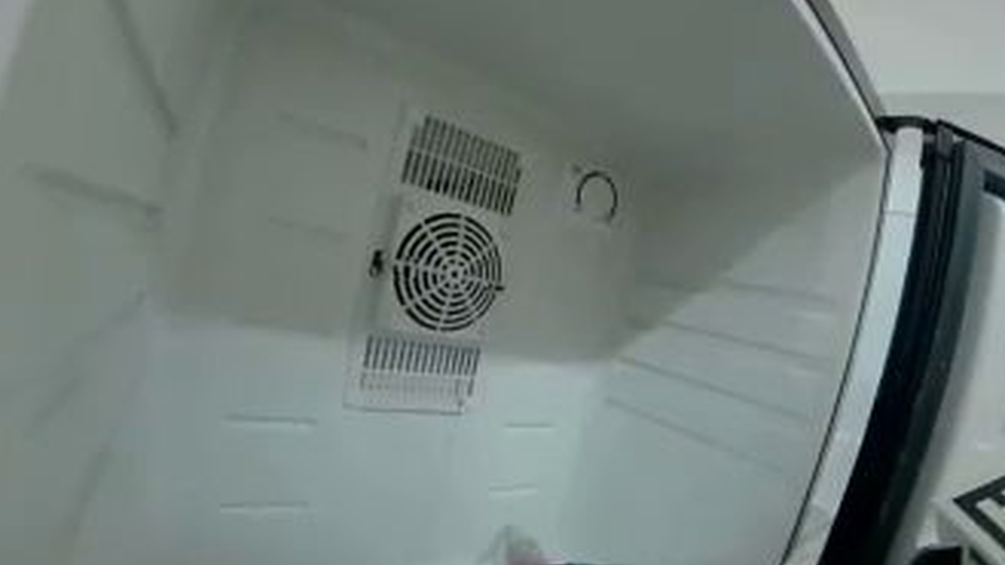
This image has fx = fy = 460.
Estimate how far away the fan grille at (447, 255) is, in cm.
32.5
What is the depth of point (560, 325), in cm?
39.4
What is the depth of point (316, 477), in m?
0.293
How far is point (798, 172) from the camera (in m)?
0.301
